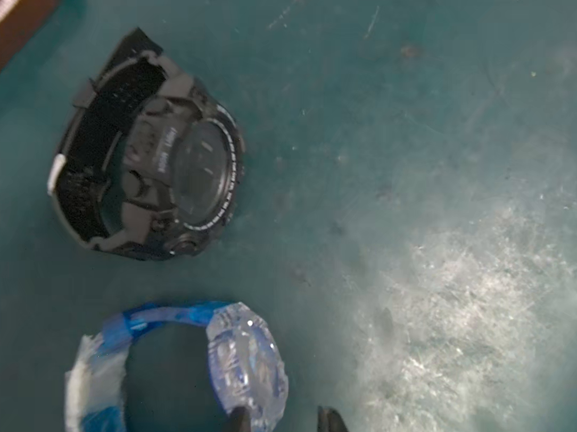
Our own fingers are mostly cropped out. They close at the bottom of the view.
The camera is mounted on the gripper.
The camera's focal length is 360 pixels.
With respect to the gripper tips, the lateral displacement of the black watch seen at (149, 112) is 1.6 in left.
In the gripper's camera frame, the direction toward the black watch is up.
